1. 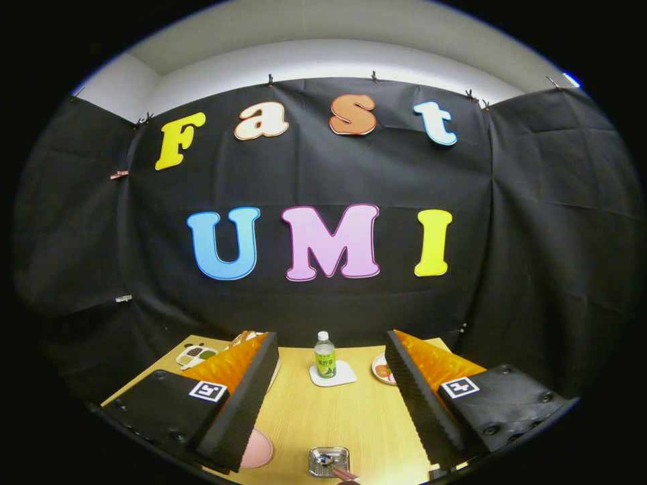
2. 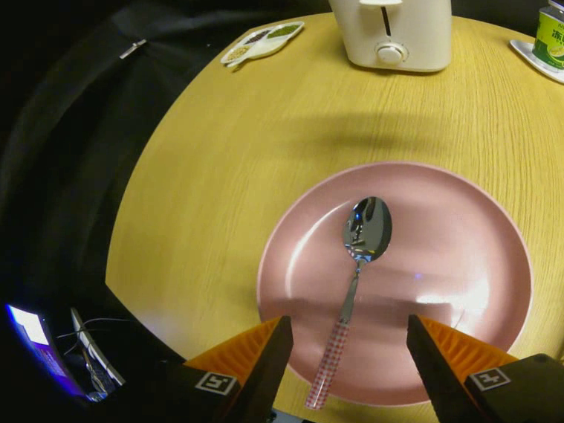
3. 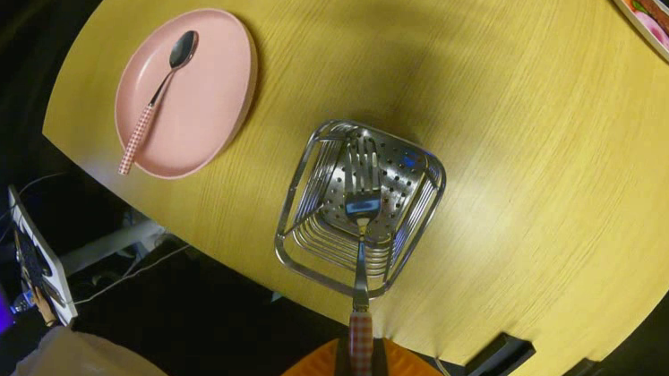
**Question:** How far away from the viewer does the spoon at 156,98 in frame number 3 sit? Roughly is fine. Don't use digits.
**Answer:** twenty-seven centimetres

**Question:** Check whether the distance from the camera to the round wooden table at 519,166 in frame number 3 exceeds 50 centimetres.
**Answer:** no

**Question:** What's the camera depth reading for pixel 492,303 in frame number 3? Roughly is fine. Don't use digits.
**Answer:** twenty-four centimetres

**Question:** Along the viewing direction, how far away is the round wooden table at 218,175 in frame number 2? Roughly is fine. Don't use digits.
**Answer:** twenty-eight centimetres

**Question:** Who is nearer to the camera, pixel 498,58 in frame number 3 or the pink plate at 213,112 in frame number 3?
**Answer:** pixel 498,58 in frame number 3

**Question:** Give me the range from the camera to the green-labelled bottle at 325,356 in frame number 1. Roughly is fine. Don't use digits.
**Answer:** fifty-five centimetres

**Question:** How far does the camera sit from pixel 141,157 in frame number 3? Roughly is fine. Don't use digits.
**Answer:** twenty-nine centimetres

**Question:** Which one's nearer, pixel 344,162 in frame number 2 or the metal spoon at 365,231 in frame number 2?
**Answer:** the metal spoon at 365,231 in frame number 2

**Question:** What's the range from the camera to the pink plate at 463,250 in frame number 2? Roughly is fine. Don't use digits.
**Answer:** fourteen centimetres

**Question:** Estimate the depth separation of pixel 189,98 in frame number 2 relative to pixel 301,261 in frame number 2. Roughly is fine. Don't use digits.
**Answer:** twenty-two centimetres

